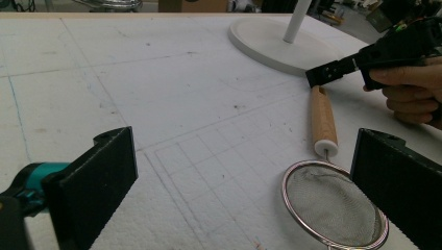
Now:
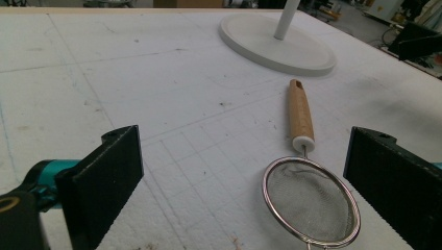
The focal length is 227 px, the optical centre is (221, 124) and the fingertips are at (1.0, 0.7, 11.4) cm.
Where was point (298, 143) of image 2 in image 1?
[320, 147]
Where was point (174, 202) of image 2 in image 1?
[194, 206]
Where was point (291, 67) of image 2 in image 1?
[301, 69]
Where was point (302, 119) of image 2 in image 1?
[325, 123]
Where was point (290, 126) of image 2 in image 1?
[310, 130]
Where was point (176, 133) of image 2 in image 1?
[192, 136]
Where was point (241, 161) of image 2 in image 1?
[259, 165]
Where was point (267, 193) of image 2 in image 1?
[287, 196]
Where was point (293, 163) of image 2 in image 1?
[314, 166]
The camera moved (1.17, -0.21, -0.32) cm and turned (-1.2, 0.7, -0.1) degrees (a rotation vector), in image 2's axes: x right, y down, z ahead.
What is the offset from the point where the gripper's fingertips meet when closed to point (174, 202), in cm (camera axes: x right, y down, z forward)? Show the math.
In image 1: (194, 206)
Lens distortion: small
Without the rotation = (194, 206) rotated by (1.2, -0.7, 0.1) degrees = (191, 201)
Shift in x = 191 - 174 = 17 px
Pixels from centre = 191 - 221 = -30 px
Depth = (focal length · move right - pixels from centre · move ahead) / shift = (227 · 1.17 - (-30) · (-0.32)) / 17 = (265.59 - 9.6) / 17 = 255.99 / 17 = 15.1 cm
Right of the camera = (x - centre x) · depth / focal length = (174 - 221) · 15.1 / 227 = -3.1 cm
Down from the camera = (y - centre y) · depth / focal length = (202 - 124) · 15.1 / 227 = 5.2 cm
Offset = (right, down, depth) - fingertips = (-3.1, 5.2, 15.1) - (1.0, 0.7, 11.4) = (-4.1, 4.5, 3.7) cm
Would the fingertips close on that exact spot? no
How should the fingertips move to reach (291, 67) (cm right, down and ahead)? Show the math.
In image 1: (301, 69)
Lens distortion: small
Without the rotation = (301, 69) rotated by (1.2, -0.7, 0.1) degrees = (298, 64)
Shift in x = 298 - 291 = 7 px, too small to triangulate
Estimated depth ≈ 32.2 cm
Right of the camera = (x - centre x) · depth / focal length = (291 - 221) · 32.2 / 227 = 9.9 cm
Down from the camera = (y - centre y) · depth / focal length = (67 - 124) · 32.2 / 227 = -8.1 cm
Offset = (right, down, depth) - fingertips = (9.9, -8.1, 32.2) - (1.0, 0.7, 11.4) = (8.9, -8.8, 20.8) cm
Would the fingertips close on that exact spot? no
